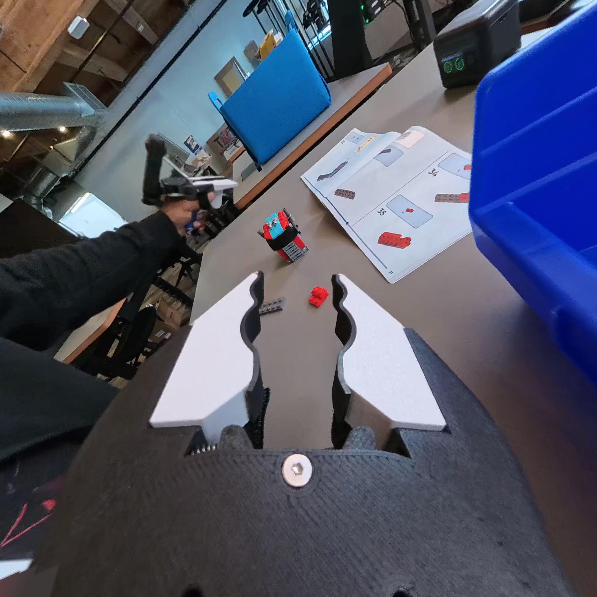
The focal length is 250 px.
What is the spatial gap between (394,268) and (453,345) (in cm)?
8.2

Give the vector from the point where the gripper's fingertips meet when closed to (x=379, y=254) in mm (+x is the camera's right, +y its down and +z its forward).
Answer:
(75, -25, 75)

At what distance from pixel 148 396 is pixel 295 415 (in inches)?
5.30

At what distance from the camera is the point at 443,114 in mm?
305

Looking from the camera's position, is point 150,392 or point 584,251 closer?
point 150,392

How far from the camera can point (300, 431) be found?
173 mm

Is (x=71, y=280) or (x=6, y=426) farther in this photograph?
(x=71, y=280)

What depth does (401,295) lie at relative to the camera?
18.8 centimetres

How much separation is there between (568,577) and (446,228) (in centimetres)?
19.1

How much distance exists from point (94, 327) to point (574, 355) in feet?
5.87

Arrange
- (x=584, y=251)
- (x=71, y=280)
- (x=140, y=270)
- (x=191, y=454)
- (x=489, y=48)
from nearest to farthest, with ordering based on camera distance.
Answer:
1. (x=191, y=454)
2. (x=584, y=251)
3. (x=489, y=48)
4. (x=71, y=280)
5. (x=140, y=270)

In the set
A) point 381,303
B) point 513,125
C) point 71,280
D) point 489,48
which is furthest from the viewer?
point 71,280

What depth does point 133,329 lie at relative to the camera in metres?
1.94

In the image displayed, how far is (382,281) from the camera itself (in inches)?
8.20

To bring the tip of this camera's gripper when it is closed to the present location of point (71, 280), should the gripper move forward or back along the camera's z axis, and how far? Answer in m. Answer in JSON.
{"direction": "forward", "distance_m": 0.281}

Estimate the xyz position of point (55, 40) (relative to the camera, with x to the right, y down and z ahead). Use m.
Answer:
(-3.001, -3.185, 3.093)

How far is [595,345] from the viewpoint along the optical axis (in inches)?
2.97

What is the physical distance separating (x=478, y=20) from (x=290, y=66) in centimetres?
92.7

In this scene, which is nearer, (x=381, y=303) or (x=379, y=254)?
(x=381, y=303)

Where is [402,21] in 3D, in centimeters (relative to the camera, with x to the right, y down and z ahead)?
(126.9, -339.1, 306.4)

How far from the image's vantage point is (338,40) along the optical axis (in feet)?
4.07

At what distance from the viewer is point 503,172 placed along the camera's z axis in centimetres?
11.0

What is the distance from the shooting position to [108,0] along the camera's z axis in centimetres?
380.3

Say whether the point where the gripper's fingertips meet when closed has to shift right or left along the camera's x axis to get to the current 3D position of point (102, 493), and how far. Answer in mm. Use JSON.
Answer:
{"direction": "left", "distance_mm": 37}

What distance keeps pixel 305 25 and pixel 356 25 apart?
228.7cm

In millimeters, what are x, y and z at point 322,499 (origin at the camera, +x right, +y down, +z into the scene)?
(5, 37, 47)

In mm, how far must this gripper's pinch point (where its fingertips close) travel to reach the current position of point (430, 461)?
114
